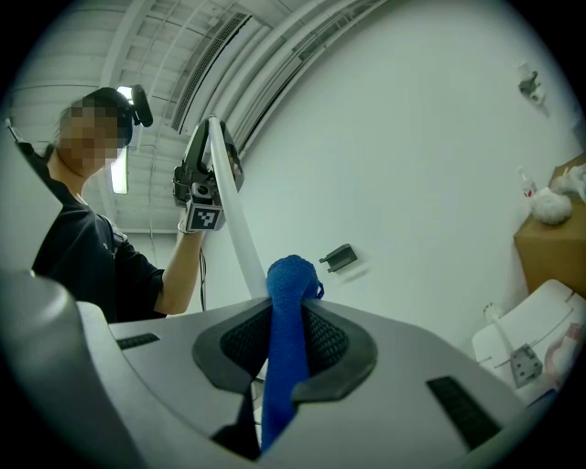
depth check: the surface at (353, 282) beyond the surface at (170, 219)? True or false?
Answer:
false
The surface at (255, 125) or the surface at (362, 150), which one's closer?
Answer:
surface at (362, 150)
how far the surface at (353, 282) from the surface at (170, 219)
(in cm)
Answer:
288
